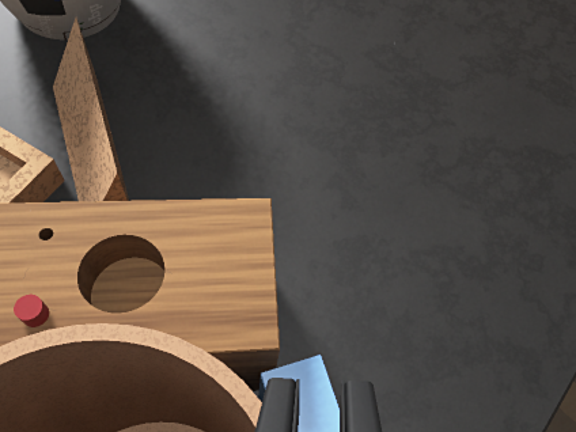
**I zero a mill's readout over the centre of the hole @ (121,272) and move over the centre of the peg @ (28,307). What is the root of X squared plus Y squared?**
3.2 cm

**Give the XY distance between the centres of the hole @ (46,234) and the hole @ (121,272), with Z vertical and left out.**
3.4 cm

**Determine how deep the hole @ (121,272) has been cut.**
2.2 cm

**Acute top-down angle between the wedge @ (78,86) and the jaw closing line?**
67°

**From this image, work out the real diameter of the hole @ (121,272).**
3.2 cm

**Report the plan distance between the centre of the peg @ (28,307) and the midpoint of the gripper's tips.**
10.2 cm

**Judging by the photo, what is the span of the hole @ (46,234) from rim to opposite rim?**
0.5 cm

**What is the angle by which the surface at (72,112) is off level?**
63°

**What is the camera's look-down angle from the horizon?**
62°

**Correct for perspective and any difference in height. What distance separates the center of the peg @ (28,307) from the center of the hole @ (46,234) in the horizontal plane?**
3.2 cm

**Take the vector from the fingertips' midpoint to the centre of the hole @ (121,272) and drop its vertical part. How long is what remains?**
8.9 cm

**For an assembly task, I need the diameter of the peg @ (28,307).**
0.9 cm

